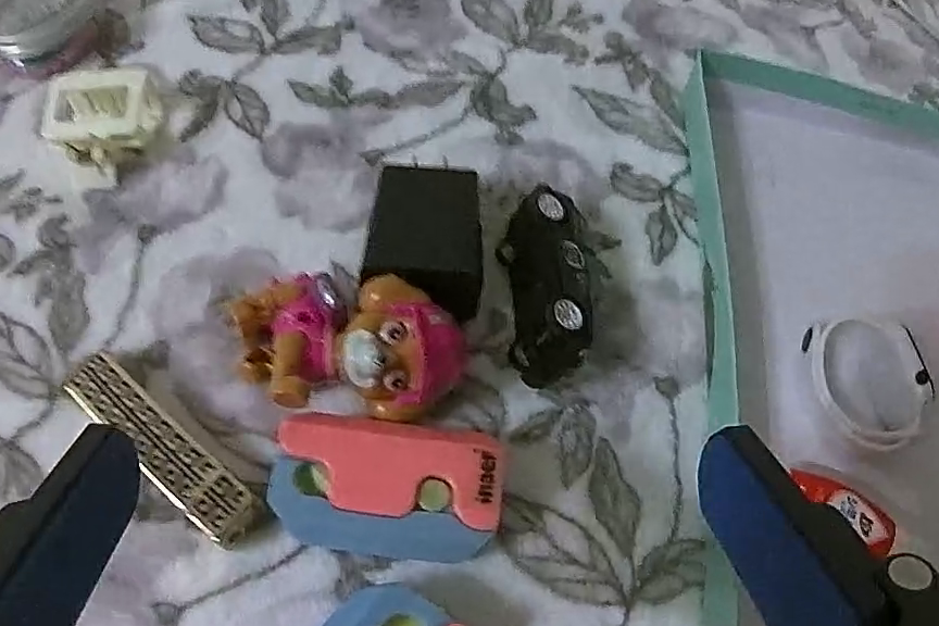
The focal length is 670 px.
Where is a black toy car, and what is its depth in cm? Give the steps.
Pixel: (554, 288)
Edges: (536, 186), (558, 380)
Apparent size = sqrt((558 - 536)^2 + (380 - 186)^2) = 195 px
Actual size ≈ 6.8 cm
Depth = focal length * actual size / apparent size = 670 * 6.8 / 195 = 23.4 cm
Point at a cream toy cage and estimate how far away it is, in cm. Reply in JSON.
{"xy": [103, 114], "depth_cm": 27.0}
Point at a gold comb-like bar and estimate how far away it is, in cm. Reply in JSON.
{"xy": [168, 451], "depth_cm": 19.5}
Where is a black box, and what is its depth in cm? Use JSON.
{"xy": [426, 239], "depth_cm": 22.9}
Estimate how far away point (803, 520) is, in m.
0.075
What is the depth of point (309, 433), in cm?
19.6
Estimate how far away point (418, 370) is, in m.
0.197
